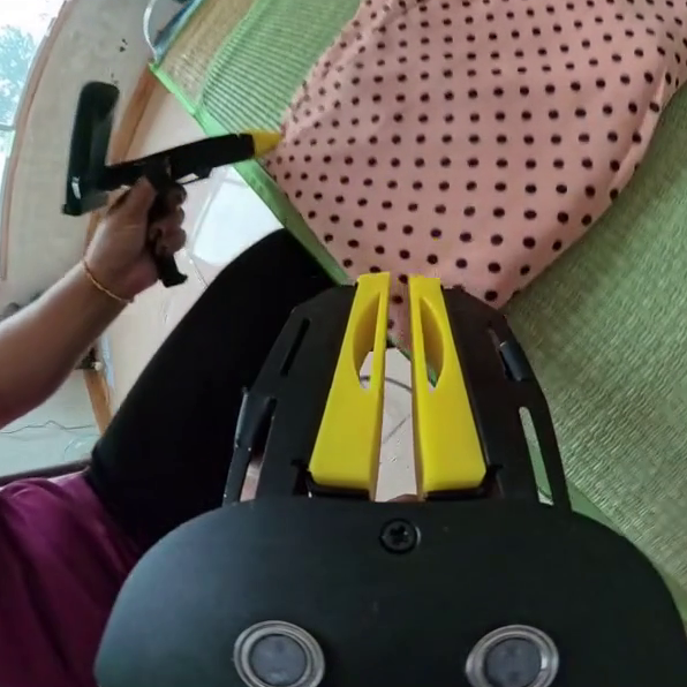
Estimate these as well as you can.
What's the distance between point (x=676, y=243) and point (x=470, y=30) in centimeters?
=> 22.0 cm.
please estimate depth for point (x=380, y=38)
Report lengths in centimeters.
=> 18.7 cm.
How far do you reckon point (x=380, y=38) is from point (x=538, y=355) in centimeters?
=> 27.9 cm.
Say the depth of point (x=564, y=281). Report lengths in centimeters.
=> 17.2 cm.
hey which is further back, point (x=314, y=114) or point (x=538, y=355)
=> Point (x=314, y=114).
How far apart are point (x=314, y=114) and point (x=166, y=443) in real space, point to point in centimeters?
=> 33.1 cm.
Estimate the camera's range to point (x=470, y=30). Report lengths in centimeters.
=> 15.6 cm.
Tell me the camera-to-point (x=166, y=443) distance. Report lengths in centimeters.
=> 29.3 cm.
